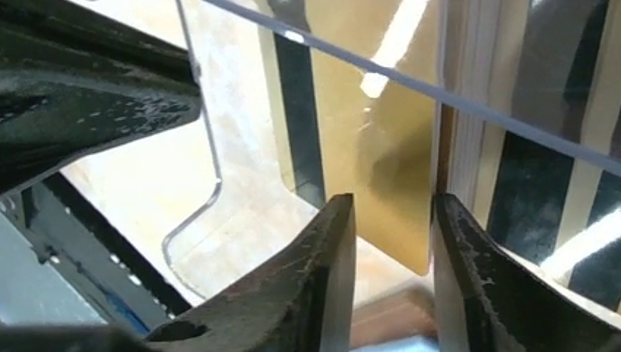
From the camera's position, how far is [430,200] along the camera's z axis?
14.8cm

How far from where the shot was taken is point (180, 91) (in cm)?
14.5

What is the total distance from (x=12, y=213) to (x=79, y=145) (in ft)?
1.313

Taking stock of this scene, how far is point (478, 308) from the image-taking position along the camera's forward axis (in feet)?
0.268

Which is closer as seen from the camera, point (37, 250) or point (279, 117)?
point (279, 117)

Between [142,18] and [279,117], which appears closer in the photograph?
[279,117]

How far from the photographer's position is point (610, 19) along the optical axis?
0.348 ft

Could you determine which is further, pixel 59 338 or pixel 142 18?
pixel 142 18

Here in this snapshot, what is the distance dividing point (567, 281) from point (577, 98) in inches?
2.15

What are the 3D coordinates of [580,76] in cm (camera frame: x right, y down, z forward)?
(5.3, -1.9, 11.6)

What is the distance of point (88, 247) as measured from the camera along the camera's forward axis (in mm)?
457

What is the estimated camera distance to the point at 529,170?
0.142 m

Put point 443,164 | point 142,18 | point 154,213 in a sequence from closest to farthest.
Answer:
point 443,164, point 142,18, point 154,213

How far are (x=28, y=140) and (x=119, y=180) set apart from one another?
217mm

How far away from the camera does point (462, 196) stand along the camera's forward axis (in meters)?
0.156

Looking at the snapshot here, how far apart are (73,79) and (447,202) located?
0.078m

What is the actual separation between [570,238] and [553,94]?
4.0cm

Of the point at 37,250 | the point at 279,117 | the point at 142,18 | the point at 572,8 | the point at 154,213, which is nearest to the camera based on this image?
the point at 572,8

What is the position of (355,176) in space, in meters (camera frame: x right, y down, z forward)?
(0.012, 0.000, 0.162)

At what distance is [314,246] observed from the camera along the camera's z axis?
109 millimetres

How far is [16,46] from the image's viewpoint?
0.116 m

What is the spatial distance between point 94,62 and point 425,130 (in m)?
0.068

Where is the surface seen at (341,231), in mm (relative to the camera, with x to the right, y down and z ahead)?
(6, 10, 118)
